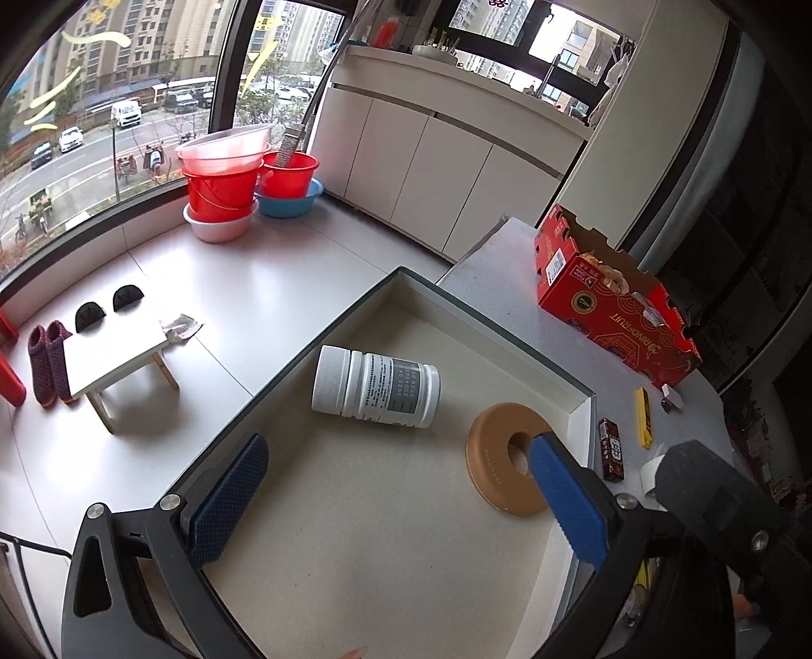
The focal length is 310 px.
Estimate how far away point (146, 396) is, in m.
0.602
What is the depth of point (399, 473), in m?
0.171
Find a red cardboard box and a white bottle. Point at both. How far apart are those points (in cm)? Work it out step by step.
Red cardboard box: pixel (621, 323), depth ≈ 32.9 cm
White bottle: pixel (368, 388), depth ≈ 16.6 cm
Gap in the image plane ≈ 31.1 cm
Depth gap = 32.9 - 16.6 = 16.3 cm
Straight-line distance = sqrt(gap in the image plane^2 + depth gap^2) = sqrt(31.1^2 + 16.3^2) = 35.1 cm
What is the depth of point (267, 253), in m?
1.084
